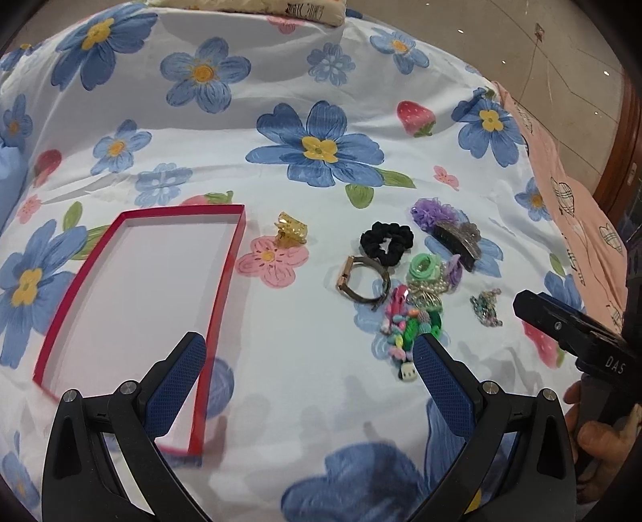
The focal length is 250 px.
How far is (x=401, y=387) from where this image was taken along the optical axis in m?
0.190

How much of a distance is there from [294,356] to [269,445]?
0.268 feet

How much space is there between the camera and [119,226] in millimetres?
294

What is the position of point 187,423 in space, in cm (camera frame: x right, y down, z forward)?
(-9.7, 12.7, 14.9)

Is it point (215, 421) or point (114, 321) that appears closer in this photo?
point (215, 421)

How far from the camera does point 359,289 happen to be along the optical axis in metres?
0.264

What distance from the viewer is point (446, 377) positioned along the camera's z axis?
74mm

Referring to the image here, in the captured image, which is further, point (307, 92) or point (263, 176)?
point (307, 92)

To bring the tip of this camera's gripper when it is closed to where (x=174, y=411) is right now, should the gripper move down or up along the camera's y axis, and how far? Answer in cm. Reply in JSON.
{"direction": "down", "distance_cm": 2.0}

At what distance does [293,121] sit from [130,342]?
488mm

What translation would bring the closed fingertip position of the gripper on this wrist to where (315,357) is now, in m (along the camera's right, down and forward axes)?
(0.005, 0.048, 0.077)

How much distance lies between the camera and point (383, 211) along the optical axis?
1.218ft

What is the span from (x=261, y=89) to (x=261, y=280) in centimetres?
40.0

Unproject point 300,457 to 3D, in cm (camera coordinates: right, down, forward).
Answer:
(-0.7, 14.3, 14.3)

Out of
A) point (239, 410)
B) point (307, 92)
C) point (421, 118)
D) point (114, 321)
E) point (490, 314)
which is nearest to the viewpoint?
point (239, 410)

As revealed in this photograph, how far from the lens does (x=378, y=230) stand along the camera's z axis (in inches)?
11.93

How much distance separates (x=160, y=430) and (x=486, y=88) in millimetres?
942

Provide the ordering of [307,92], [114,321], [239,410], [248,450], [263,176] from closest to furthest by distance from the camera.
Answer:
[248,450] → [239,410] → [114,321] → [263,176] → [307,92]

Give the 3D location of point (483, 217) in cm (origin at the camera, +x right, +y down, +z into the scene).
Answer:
(38.0, -10.1, 43.5)

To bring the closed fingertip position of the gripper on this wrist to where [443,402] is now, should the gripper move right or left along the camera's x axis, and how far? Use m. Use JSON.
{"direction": "right", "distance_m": 0.051}

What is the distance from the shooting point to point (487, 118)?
471mm

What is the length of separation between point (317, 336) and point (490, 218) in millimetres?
511

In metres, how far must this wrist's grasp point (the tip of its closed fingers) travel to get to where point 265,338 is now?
0.099

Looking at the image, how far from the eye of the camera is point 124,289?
233mm

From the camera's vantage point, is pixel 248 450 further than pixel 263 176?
No

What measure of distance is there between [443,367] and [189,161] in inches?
18.38

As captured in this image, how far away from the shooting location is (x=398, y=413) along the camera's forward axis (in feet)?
0.559
